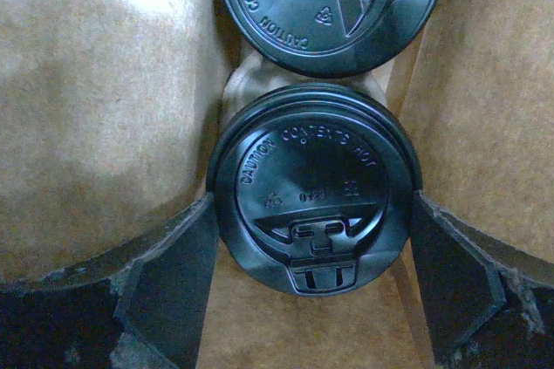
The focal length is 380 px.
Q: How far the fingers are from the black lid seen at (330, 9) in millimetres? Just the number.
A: 73
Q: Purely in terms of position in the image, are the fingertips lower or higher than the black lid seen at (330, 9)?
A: lower
